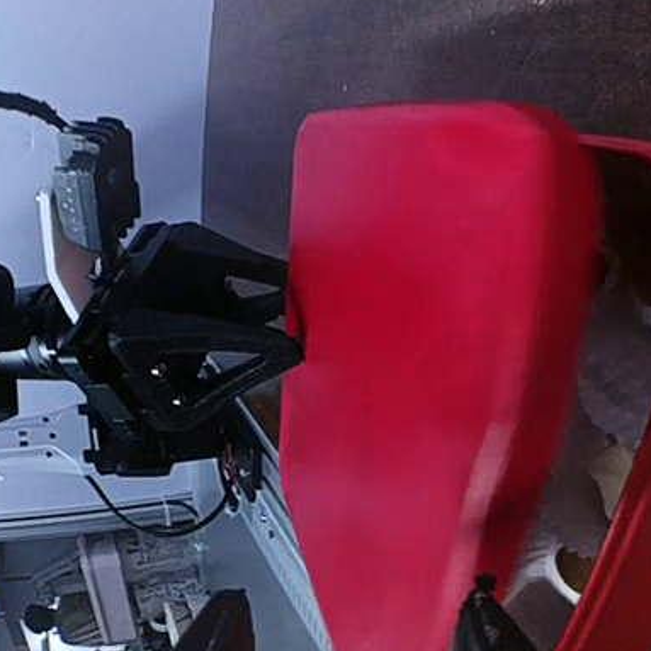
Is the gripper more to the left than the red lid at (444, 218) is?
Yes
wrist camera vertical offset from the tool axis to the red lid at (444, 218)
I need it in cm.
The vertical component of the red lid at (444, 218)'s offset from the gripper axis, in the wrist image, is 5.2 centimetres up.
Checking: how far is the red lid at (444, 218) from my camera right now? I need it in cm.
The z-distance from the camera to the red lid at (444, 218) is 13.6 centimetres.
